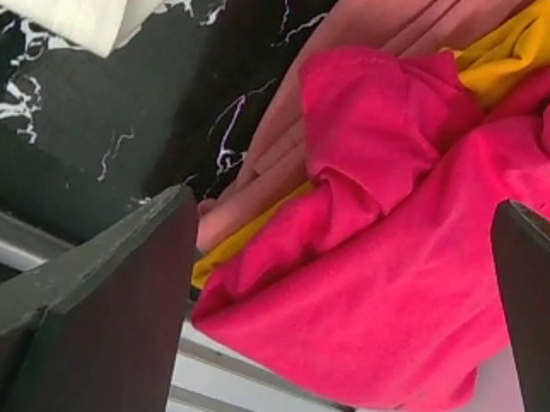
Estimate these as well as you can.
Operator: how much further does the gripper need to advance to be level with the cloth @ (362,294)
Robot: 4.1 cm
